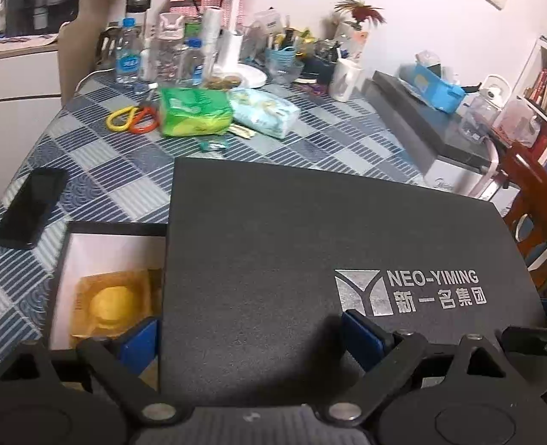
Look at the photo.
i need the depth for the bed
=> I can't find the bed in this picture.
The counter seen at (101, 174) is how far from the surface at (134, 356)?
=> The surface at (134, 356) and the counter seen at (101, 174) sit about 447mm from each other.
Locate the white-lined box and estimate the distance from the camera (mm).
=> (101, 251), 274mm
I'm wondering how far the surface at (78, 150) is from the surface at (454, 167).
=> In the real scene, the surface at (454, 167) and the surface at (78, 150) are separated by 1001mm, point to point.
Looking at this photo, what's the depth of the surface at (269, 285)?
=> Along the camera's viewing axis, the surface at (269, 285) is 155mm out.
